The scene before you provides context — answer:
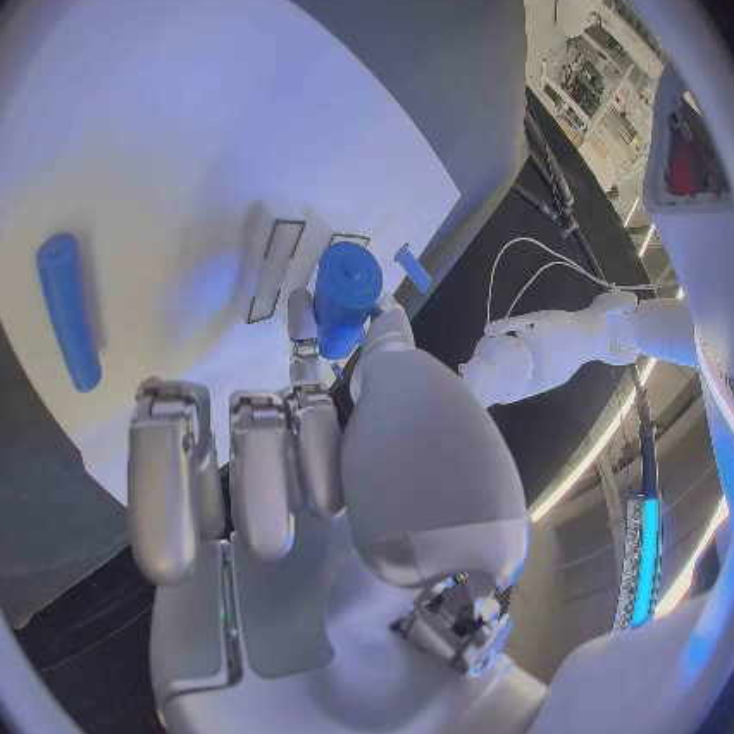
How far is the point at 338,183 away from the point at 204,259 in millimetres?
78

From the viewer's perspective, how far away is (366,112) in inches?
3.51

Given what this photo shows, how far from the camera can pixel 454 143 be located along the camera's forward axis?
0.548 ft

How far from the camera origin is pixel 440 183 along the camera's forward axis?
0.20 meters

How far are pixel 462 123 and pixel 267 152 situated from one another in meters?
0.18

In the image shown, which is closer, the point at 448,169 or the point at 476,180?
the point at 448,169

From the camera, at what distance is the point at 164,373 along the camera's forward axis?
0.10 meters

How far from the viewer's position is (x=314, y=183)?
0.10 m

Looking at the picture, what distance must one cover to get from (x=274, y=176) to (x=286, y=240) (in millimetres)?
25

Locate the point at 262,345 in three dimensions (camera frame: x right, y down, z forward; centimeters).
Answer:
(-8.3, -1.4, 17.3)

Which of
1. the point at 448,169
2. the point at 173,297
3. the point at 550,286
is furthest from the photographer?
the point at 550,286

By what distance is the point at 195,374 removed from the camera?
0.13 meters

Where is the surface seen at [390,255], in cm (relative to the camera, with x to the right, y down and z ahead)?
(2.5, -9.4, 23.5)

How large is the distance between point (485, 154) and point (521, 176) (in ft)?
1.56

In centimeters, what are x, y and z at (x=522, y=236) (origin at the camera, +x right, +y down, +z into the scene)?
(46.5, -30.3, 56.1)

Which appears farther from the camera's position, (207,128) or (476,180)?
(476,180)

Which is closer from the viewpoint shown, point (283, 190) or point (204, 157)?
point (204, 157)

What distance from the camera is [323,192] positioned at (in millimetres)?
110

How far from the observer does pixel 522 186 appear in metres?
0.52

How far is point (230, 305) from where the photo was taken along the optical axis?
114 millimetres

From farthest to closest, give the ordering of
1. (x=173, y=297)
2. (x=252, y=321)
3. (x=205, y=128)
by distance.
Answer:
(x=252, y=321) > (x=173, y=297) > (x=205, y=128)

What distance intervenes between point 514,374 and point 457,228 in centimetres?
22.9

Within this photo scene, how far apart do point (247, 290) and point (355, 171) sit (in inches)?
3.22
